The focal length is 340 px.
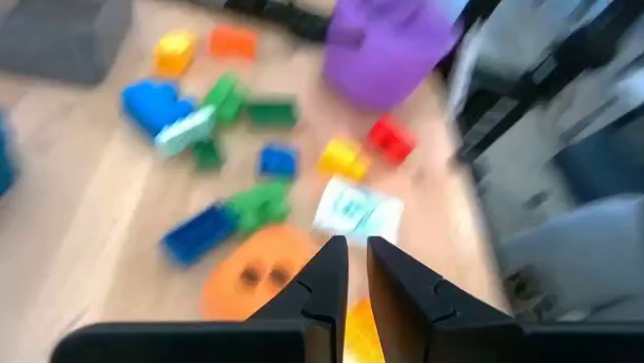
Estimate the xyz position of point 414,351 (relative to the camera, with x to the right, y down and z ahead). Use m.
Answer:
(0.018, 0.033, 0.065)

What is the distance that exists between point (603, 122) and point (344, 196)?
1.41 meters

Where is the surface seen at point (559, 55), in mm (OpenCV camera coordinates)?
(455, -241, 651)

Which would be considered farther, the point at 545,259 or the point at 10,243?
the point at 545,259

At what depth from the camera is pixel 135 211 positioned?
1.075 feet

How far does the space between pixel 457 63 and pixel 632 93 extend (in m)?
0.89

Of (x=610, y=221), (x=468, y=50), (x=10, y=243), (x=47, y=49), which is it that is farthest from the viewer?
(x=610, y=221)

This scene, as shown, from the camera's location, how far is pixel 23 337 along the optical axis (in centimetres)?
25.1

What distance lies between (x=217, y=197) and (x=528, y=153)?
86.32 inches

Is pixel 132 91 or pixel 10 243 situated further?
pixel 132 91

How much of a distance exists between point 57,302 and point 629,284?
83.8cm

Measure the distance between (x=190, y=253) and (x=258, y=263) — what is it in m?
0.08

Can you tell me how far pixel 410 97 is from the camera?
22.76 inches

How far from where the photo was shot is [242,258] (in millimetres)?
256

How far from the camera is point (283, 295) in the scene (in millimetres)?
66

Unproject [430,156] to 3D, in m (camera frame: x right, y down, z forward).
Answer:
(0.161, -0.037, 0.507)

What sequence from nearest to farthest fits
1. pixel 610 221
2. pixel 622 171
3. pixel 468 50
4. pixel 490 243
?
pixel 490 243
pixel 468 50
pixel 610 221
pixel 622 171

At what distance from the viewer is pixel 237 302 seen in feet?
0.78

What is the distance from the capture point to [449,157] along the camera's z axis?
1.711ft

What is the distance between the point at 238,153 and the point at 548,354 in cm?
39.1

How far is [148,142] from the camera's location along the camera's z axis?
37.3cm

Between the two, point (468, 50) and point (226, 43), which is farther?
point (468, 50)

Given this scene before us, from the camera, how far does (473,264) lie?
1.379 feet
